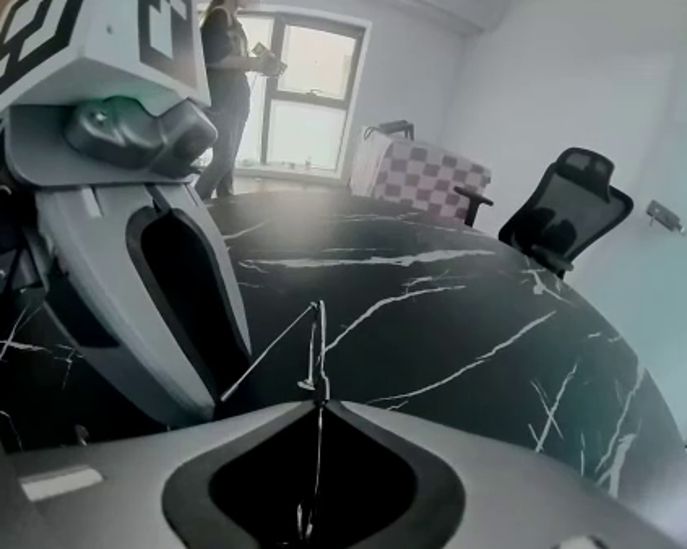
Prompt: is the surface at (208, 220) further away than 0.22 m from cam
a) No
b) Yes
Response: a) No

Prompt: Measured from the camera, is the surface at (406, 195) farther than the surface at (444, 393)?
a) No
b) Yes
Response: b) Yes

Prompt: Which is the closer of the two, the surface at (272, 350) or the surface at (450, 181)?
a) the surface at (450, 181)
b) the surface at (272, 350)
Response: b) the surface at (272, 350)

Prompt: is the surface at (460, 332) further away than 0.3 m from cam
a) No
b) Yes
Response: a) No

